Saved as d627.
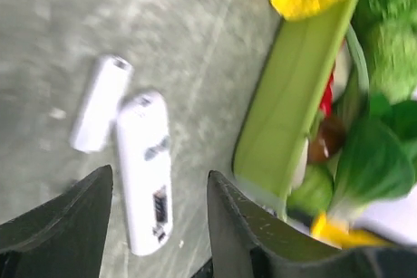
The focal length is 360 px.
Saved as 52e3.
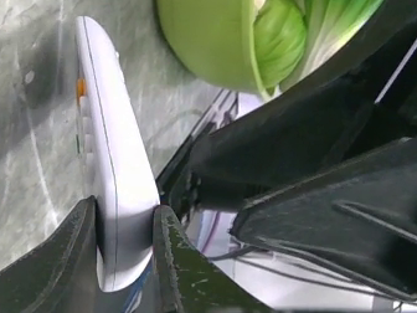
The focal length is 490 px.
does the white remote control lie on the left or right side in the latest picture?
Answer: left
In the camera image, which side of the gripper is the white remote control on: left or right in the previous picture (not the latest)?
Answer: left
